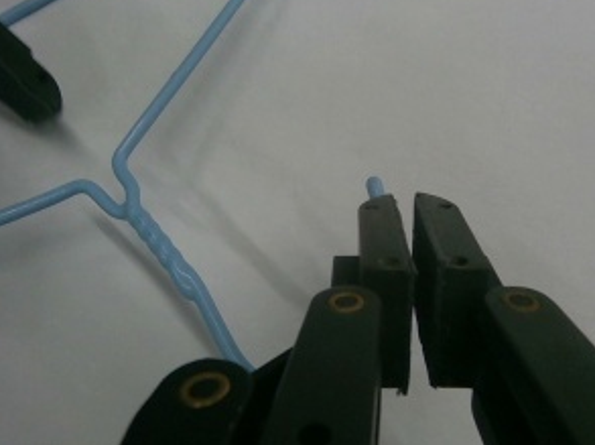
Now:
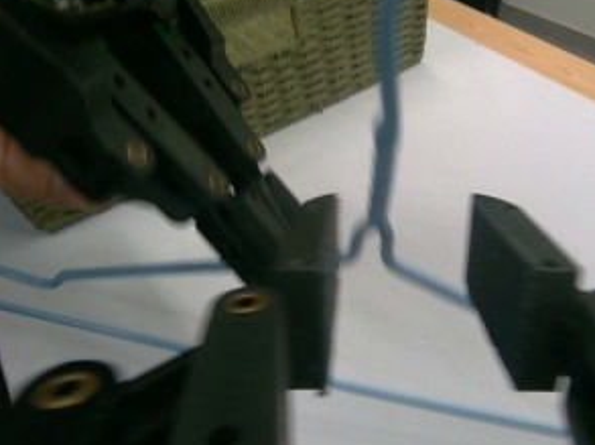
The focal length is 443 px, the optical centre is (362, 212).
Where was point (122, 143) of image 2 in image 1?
moved
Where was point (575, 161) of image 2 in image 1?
out of view
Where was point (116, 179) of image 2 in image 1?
moved
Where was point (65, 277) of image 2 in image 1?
out of view
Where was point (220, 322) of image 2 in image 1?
on the gripper
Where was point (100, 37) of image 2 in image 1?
moved
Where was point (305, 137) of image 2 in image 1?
out of view
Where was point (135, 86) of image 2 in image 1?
moved
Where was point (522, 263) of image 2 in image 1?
on the gripper
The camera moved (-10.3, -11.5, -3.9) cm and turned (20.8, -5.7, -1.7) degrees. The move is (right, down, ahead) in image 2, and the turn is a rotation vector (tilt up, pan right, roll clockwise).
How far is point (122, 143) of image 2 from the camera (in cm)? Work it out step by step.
In image 1: it moved, so can't triangulate
Estimated depth ≈ 10.7 cm
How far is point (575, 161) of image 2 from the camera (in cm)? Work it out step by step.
In image 1: out of view, so can't triangulate
Estimated depth ≈ 36.7 cm
